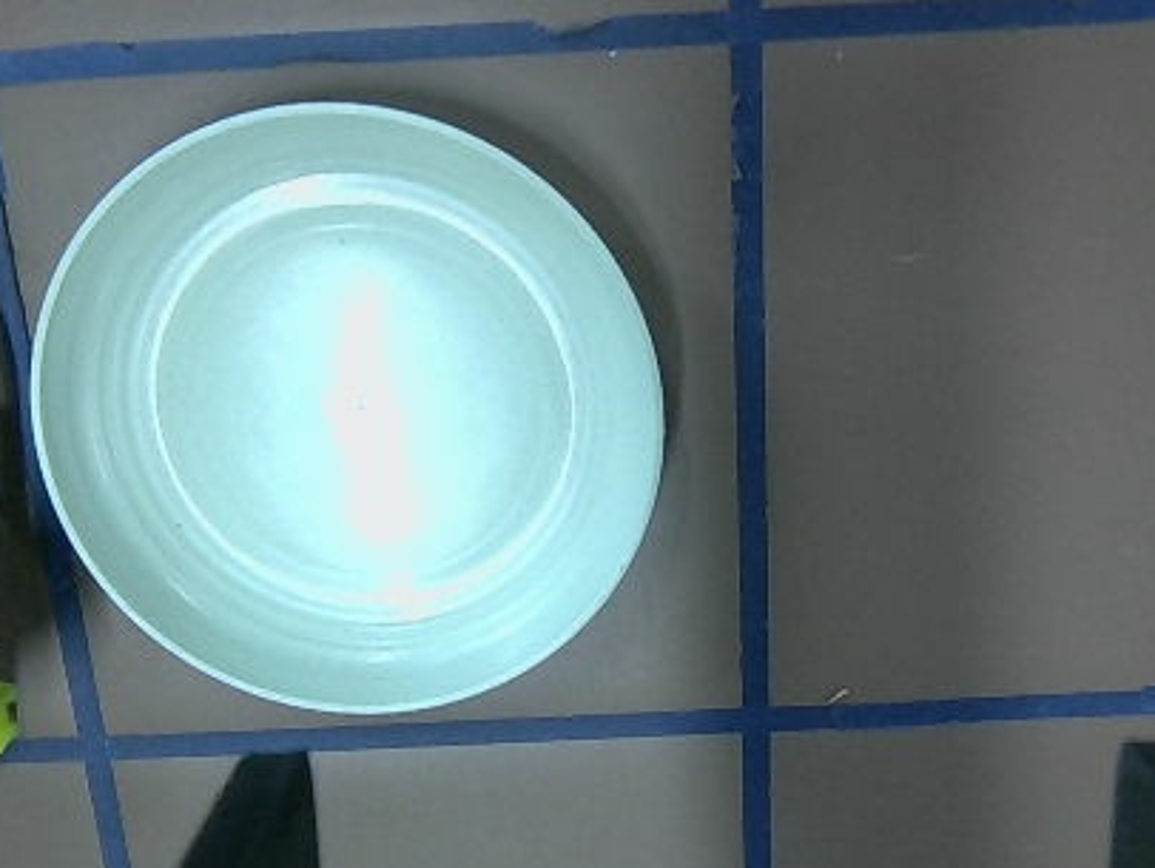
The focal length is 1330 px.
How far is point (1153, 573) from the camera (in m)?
0.46
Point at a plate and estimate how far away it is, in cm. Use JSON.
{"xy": [351, 397], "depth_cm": 42.8}
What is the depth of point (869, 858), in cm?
49.1
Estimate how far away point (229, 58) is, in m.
0.40
